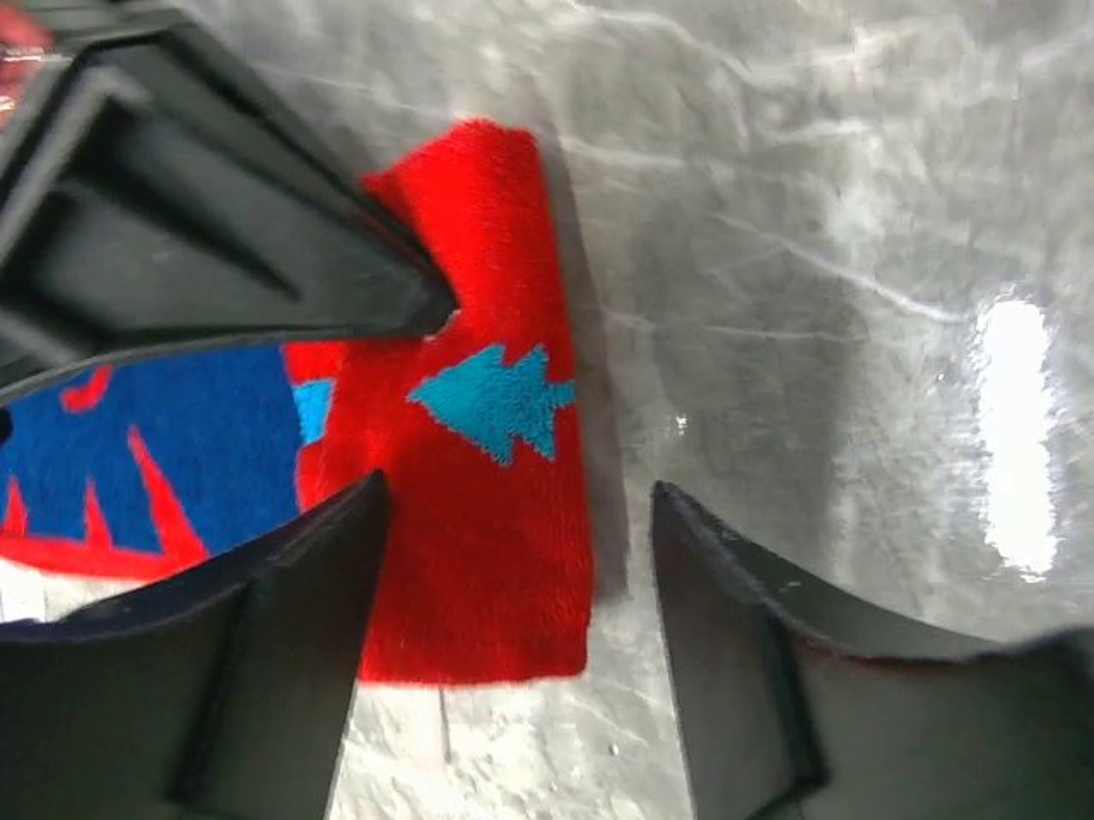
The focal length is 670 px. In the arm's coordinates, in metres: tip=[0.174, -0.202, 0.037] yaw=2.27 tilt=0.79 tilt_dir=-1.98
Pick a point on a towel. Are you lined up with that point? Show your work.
Towel: pixel (142, 468)
Going straight down, the gripper lands at: (534, 483)
Gap right in the image: about -0.163 m
Gap up in the image: about -0.021 m (measured in the arm's xy plane; from this camera angle, the point appears above the landing spot)
Image right, in the arm's axes = (cos(yaw), sin(yaw)) = (cos(2.27), sin(2.27)) = (-0.644, 0.765)
Image up, in the arm's axes = (-sin(yaw), cos(yaw)) = (-0.765, -0.644)
Move = gap right * image right + gap up * image up = -0.163 * (-0.644, 0.765) + (-0.021) * (-0.765, -0.644) = (0.121, -0.111) m
Goal = tip + move = (0.174, -0.202) + (0.121, -0.111) = (0.295, -0.313) m
Length of the move = sqrt(0.121^2 + (-0.111)^2) = 0.164 m
Lined up (within 0.02 m)? 0.164 >= 0.02, so no
